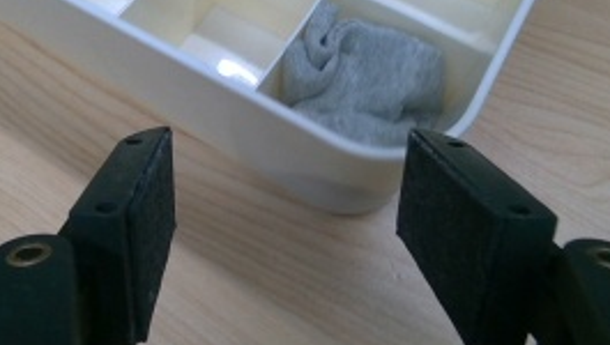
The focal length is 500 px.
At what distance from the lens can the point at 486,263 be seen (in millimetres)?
76

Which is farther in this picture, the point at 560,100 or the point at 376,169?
the point at 560,100

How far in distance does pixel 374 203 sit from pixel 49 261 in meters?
0.132

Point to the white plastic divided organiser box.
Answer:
(109, 12)

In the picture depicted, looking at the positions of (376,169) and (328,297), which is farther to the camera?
(328,297)

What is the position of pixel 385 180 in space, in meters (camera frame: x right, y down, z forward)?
(0.021, 0.002, 0.140)

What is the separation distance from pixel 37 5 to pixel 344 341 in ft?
0.514

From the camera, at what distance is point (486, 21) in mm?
230

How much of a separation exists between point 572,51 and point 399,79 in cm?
10.1

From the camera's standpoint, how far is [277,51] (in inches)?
8.65

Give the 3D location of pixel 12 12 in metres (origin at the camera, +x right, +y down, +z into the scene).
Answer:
(-0.117, -0.064, 0.185)

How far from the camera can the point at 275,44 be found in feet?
0.725

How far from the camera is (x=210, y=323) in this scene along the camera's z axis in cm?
18.1

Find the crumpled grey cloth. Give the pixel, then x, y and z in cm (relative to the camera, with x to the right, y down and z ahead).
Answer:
(364, 81), at (2.1, -3.2, 18.0)

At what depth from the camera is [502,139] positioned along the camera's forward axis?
21.3 centimetres

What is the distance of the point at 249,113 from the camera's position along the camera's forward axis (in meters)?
0.136

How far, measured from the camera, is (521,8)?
0.458 ft

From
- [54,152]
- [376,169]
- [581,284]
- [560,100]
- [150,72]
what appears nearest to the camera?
[581,284]
